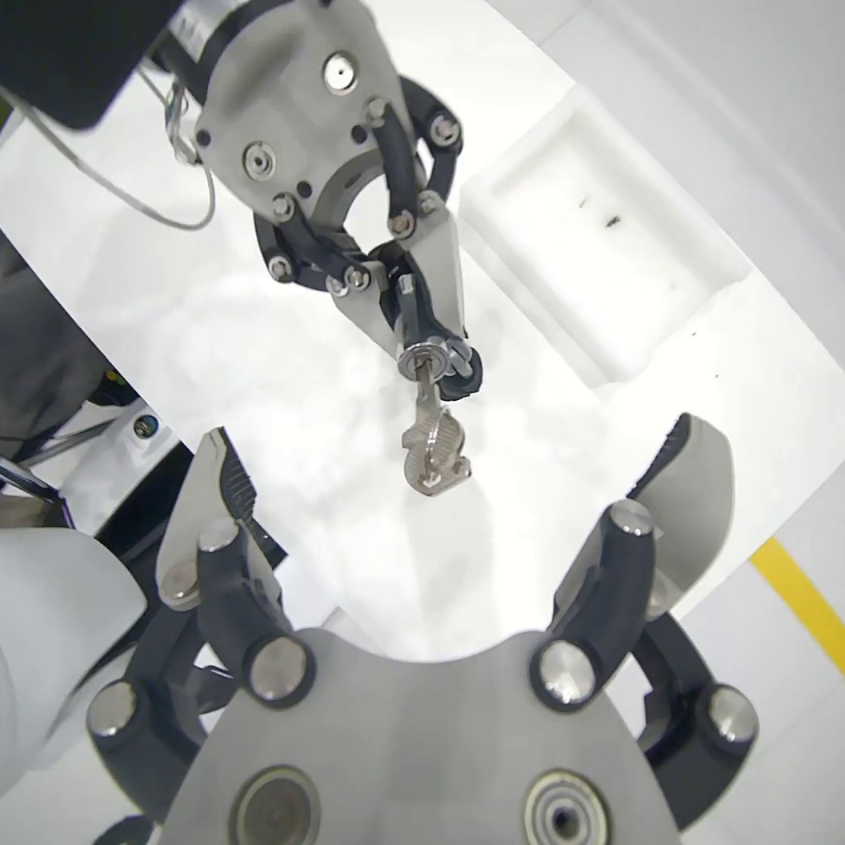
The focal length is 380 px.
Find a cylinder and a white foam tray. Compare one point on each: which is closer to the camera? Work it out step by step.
Cylinder: pixel (422, 358), depth ≈ 15.2 cm
White foam tray: pixel (620, 264), depth ≈ 40.1 cm
Compare the depths: 15.2 < 40.1
Closer: cylinder
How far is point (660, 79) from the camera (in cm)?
97.2
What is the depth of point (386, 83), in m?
0.123
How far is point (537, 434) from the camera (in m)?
0.426
